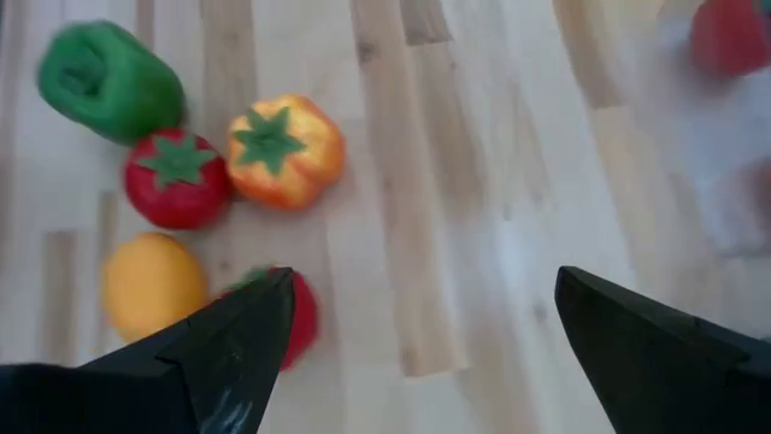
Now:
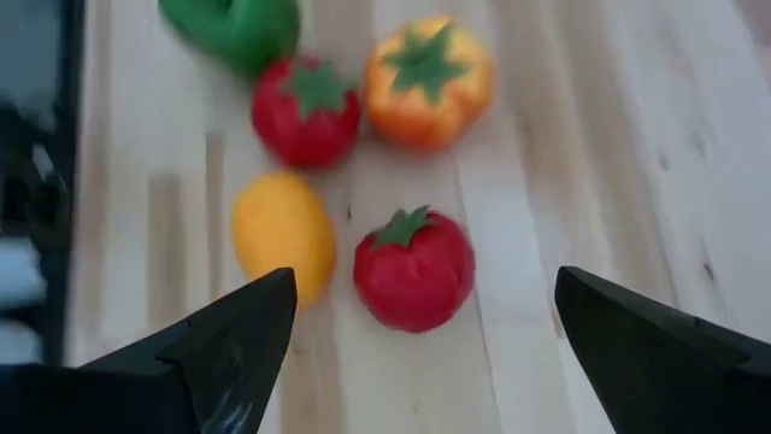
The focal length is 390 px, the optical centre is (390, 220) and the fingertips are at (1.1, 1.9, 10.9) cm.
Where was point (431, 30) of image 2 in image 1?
[272, 111]
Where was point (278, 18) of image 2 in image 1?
[152, 96]
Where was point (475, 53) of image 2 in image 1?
[317, 129]
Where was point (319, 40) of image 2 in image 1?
[208, 107]
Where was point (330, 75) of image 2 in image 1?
[190, 149]
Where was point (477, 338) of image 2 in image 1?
[333, 377]
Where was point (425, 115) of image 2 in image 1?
[271, 184]
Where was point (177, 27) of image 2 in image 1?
[55, 106]
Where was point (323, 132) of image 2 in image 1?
[184, 199]
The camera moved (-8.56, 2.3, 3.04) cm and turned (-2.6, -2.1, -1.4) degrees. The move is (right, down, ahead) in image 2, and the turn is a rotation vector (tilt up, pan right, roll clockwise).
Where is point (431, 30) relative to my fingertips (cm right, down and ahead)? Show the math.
Match in image 1: (272, 111)
Lens distortion: small
Corrected for the turn = (272, 111) rotated by (2.6, 2.1, 1.4) degrees = (289, 90)
Shift in x = 289 - 431 = -142 px
Pixels from centre = 289 - 390 = -101 px
Depth = (focal length * move right - pixels from centre * move ahead) / shift = (390 * (-8.56) - (-101) * 3.04) / (-142) = (-3338.4 - (-307.04)) / (-142) = -3031.36 / (-142) = 21.3 cm
Right of the camera = (x - centre x) * depth / focal length = (431 - 390) * 21.3 / 390 = 2.2 cm
Down from the camera = (y - centre y) * depth / focal length = (30 - 220) * 21.3 / 390 = -10.4 cm
Offset = (right, down, depth) - fingertips = (2.2, -10.4, 21.3) - (1.1, 1.9, 10.9) = (1.1, -12.3, 10.4) cm
If I closed now, would that point be between the fingertips? no
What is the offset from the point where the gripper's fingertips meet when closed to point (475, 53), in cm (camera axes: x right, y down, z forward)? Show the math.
Match in image 1: (317, 129)
Lens distortion: small
Corrected for the turn = (317, 129) rotated by (2.6, 2.1, 1.4) degrees = (333, 109)
Shift in x = 333 - 475 = -142 px
Pixels from centre = 333 - 390 = -57 px
Depth = (focal length * move right - pixels from centre * move ahead) / shift = (390 * (-8.56) - (-57) * 3.04) / (-142) = (-3338.4 - (-173.28)) / (-142) = -3165.12 / (-142) = 22.3 cm
Right of the camera = (x - centre x) * depth / focal length = (475 - 390) * 22.3 / 390 = 4.9 cm
Down from the camera = (y - centre y) * depth / focal length = (53 - 220) * 22.3 / 390 = -9.5 cm
Offset = (right, down, depth) - fingertips = (4.9, -9.5, 22.3) - (1.1, 1.9, 10.9) = (3.8, -11.4, 11.4) cm
If I closed now, would that point be between the fingertips? no
